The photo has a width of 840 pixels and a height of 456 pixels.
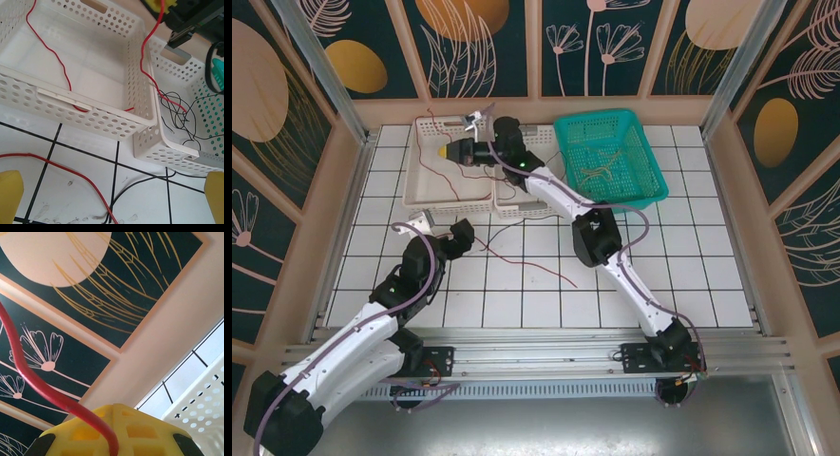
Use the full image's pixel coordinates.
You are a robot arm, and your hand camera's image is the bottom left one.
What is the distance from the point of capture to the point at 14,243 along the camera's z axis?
39.1cm

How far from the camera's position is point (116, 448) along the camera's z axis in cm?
5.7

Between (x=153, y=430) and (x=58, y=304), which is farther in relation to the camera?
(x=58, y=304)

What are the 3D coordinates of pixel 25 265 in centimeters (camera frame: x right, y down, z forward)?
(-19.4, -17.6, 41.0)

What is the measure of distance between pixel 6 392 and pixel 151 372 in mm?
436

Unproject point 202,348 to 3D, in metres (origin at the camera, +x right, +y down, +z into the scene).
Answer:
(0.189, 0.010, 0.386)

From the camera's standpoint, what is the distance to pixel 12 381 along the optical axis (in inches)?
20.90

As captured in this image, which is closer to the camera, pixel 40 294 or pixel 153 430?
pixel 153 430

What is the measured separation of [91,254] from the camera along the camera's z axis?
0.41 m

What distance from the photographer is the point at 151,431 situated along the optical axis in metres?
0.07

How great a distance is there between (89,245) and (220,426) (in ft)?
1.35

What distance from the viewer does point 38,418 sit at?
590 mm

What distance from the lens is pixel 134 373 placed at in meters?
0.53

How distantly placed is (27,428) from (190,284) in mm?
653

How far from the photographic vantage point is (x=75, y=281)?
16.78 inches

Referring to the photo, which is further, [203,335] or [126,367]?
[126,367]

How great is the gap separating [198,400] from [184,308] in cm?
27.1
